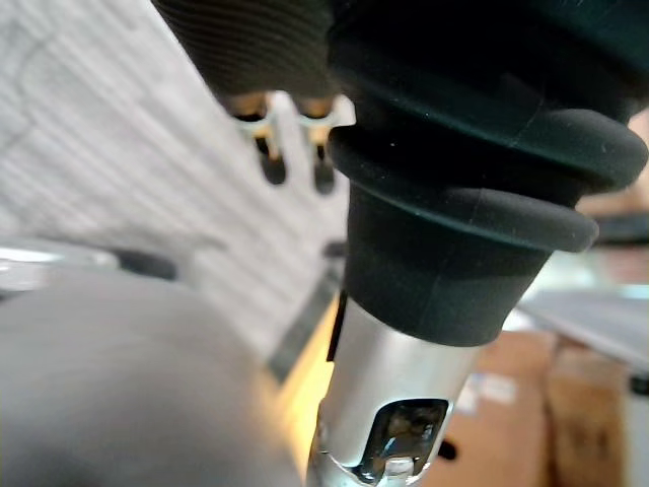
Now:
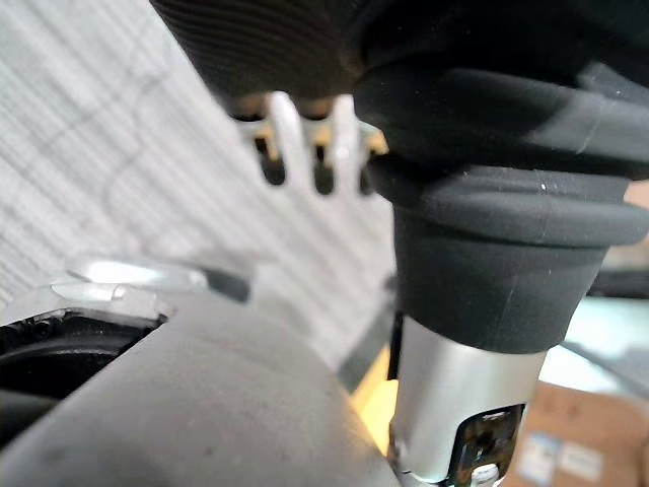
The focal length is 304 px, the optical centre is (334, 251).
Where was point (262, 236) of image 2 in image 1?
[186, 211]
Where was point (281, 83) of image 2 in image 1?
on the gripper
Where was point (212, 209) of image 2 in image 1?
[121, 184]
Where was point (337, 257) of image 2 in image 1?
[273, 228]
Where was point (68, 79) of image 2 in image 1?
out of view
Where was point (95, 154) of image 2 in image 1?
out of view
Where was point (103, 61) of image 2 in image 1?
out of view
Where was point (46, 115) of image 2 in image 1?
out of view
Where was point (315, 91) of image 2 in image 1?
on the gripper
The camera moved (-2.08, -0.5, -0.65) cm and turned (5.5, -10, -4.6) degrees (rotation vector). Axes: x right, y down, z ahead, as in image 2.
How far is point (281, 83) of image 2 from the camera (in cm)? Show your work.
Same point in image 1: it moves with the camera, so can't triangulate
Depth by eye ~ 10.6 cm
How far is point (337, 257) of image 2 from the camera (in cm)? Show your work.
Same point in image 1: (273, 228)
Lens distortion: small
Corrected for the turn = (273, 228) rotated by (-5.5, 10, 4.6) degrees = (328, 255)
Parallax in x = 328 - 337 = -9 px, too small to triangulate
Depth by eye ~ 70.7 cm
